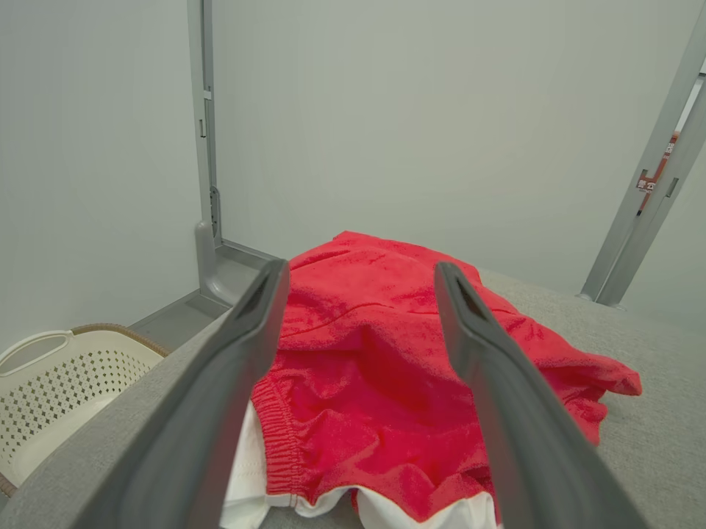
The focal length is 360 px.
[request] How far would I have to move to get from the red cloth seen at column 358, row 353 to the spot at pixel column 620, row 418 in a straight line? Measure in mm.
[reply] 218 millimetres
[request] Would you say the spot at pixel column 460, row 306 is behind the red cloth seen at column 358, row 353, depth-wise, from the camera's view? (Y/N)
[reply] N
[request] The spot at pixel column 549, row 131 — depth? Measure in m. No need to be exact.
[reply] 0.65 metres
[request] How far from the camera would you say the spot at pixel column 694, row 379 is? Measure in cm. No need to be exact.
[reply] 33 centimetres
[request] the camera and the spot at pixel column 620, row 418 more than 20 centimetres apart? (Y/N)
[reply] Y
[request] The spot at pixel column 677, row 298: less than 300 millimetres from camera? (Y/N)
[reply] N
